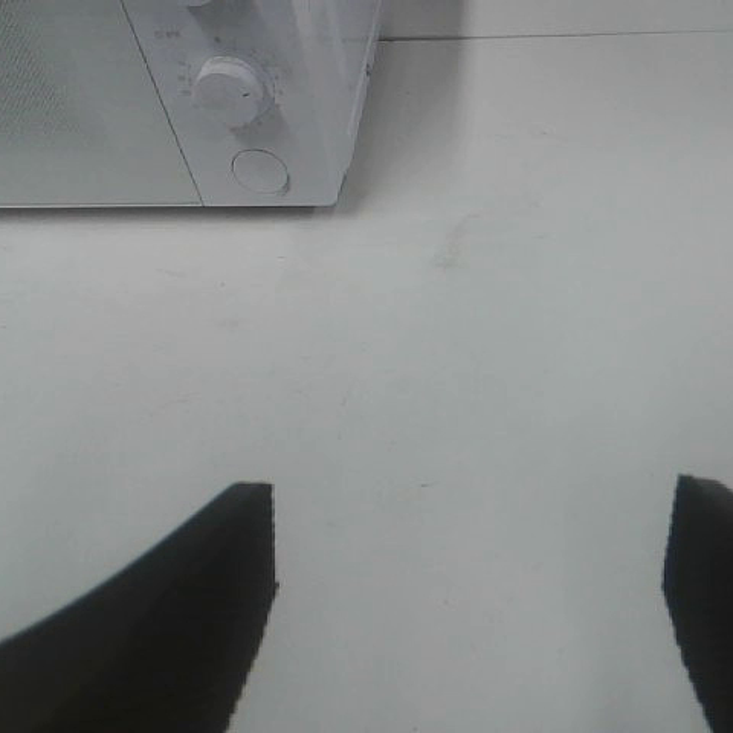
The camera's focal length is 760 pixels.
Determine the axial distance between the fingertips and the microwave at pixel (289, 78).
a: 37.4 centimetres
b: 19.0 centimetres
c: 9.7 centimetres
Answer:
a
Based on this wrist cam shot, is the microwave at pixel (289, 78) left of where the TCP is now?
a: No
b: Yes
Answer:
b
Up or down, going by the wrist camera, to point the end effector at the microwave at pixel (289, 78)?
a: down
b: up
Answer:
b
